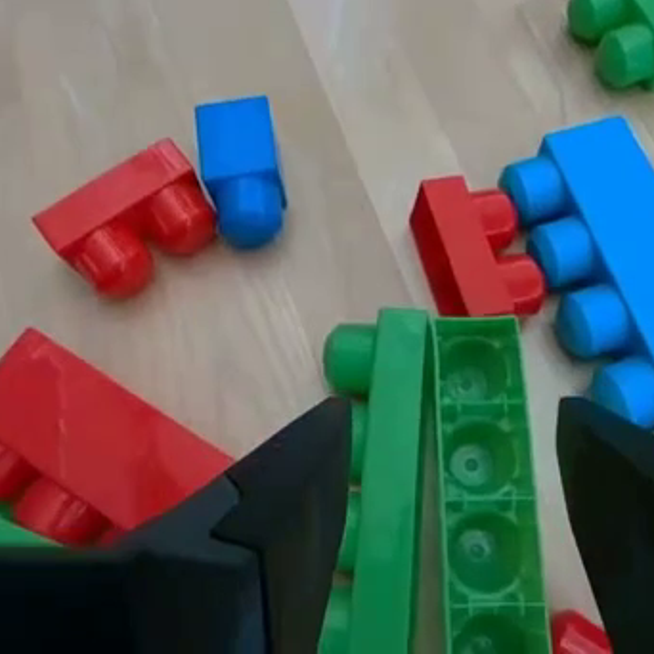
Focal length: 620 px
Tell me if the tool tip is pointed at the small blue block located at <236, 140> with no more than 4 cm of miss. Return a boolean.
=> False
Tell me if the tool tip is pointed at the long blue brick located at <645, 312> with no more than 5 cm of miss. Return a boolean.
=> False
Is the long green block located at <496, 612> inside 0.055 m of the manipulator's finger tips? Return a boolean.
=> False
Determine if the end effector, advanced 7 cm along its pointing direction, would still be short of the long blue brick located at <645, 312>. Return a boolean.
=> True
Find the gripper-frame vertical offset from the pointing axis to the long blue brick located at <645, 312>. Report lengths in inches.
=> 1.0 in down
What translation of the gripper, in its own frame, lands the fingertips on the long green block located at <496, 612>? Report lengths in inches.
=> 0.8 in to the right; 3.8 in down; 1.9 in forward
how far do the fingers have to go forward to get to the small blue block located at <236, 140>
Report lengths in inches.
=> 6.7 in
